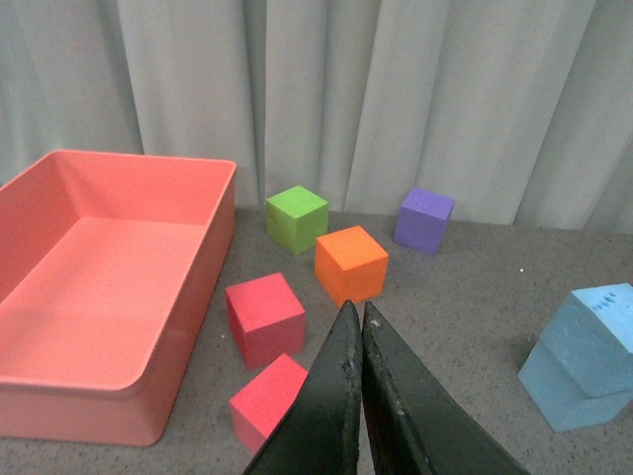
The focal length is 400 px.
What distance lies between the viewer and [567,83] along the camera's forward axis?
0.507 m

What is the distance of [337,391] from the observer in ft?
0.225

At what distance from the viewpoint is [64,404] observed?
266 mm

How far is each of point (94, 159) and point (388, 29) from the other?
1.320 feet

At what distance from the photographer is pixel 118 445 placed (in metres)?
0.315

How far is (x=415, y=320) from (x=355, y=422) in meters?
0.399

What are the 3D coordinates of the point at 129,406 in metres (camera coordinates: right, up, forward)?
(-0.127, -0.111, 0.267)

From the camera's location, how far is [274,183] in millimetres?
586

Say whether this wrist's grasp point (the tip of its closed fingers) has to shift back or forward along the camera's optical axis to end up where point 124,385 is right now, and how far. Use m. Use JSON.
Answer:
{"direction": "forward", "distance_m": 0.148}

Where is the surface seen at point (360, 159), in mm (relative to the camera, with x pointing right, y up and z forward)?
(63, 117, 554)

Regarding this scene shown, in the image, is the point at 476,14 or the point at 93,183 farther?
the point at 93,183

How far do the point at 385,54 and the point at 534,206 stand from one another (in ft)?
1.114

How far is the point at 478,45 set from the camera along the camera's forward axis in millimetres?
471

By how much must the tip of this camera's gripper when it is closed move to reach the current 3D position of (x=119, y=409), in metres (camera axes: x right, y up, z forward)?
(-0.144, -0.092, 0.167)

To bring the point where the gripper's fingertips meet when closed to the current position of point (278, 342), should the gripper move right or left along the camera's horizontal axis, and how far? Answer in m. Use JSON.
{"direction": "left", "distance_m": 0.044}

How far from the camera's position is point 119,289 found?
45.8 cm

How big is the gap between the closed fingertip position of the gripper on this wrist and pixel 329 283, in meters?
0.357

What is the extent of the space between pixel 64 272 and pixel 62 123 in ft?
0.734

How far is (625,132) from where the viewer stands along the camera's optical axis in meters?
0.509

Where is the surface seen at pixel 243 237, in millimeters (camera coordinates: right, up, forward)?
(-101, 8, 556)

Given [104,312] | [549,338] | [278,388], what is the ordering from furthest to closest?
[104,312]
[549,338]
[278,388]

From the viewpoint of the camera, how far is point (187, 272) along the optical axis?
339mm

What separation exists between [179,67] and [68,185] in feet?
0.720

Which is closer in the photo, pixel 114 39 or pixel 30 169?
pixel 30 169

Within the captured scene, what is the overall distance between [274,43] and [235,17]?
0.192ft

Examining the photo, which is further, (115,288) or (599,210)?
(599,210)

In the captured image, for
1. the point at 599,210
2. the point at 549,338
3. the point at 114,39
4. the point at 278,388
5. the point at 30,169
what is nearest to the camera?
the point at 278,388
